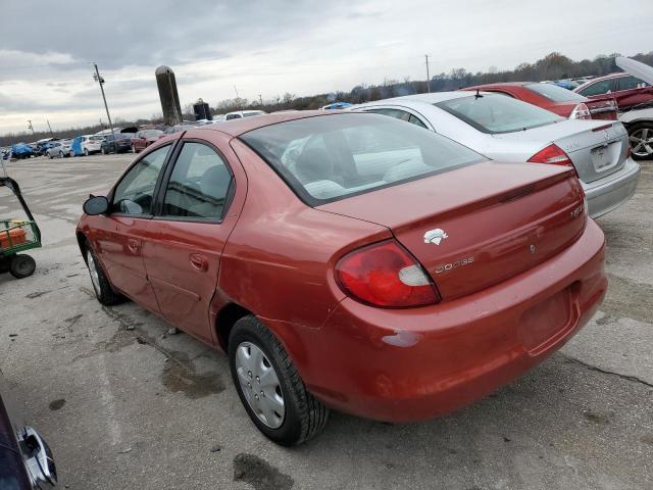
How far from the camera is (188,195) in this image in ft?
9.89

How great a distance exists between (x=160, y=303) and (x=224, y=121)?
1220 mm

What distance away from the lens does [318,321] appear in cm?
201

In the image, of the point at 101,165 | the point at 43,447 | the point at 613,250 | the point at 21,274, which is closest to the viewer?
the point at 43,447

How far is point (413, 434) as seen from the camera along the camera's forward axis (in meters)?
2.55

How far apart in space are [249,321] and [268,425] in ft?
1.76

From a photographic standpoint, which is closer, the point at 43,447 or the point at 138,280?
the point at 43,447

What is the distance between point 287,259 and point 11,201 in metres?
16.7

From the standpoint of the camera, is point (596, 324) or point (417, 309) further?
point (596, 324)

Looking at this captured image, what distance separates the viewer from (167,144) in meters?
3.38

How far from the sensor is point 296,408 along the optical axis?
231 centimetres

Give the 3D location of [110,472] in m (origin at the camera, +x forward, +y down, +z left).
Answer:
(2.55, 1.09, 1.03)

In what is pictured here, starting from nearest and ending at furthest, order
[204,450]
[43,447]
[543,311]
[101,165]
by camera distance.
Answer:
[43,447] < [543,311] < [204,450] < [101,165]

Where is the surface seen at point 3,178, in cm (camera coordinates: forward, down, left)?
(537, -67, 326)

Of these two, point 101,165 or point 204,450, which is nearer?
point 204,450

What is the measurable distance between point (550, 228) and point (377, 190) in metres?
0.76

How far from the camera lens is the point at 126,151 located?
36312 mm

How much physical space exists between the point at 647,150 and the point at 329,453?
8.45 meters

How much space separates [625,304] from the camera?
3.60m

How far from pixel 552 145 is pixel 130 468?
363cm

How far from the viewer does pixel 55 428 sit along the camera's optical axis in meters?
2.98

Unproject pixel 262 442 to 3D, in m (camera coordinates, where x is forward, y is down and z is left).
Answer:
(2.62, 0.97, 0.31)

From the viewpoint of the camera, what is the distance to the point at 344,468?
2373mm
